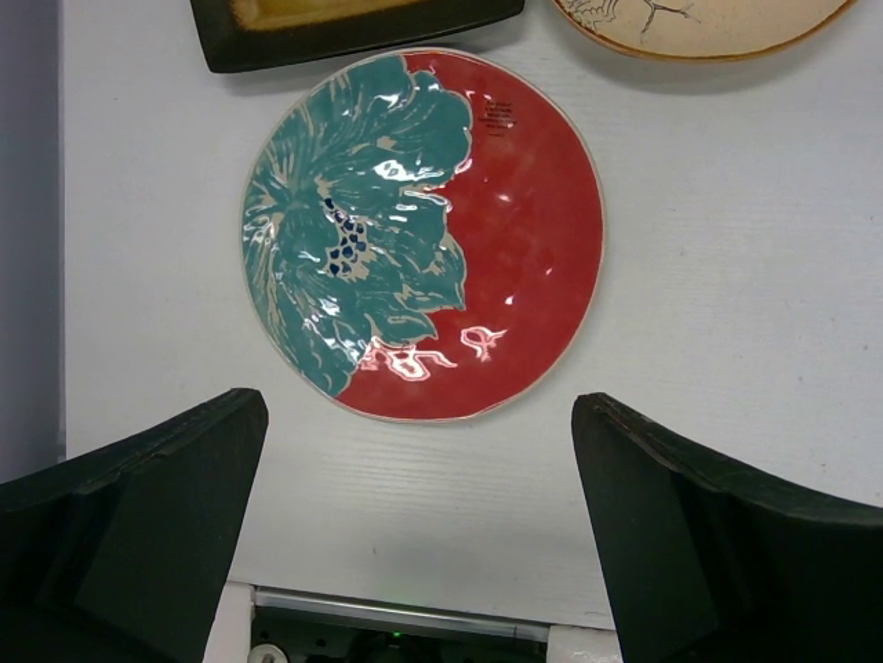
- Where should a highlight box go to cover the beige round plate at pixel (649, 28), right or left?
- Right
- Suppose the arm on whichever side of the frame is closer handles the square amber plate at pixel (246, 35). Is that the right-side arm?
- No
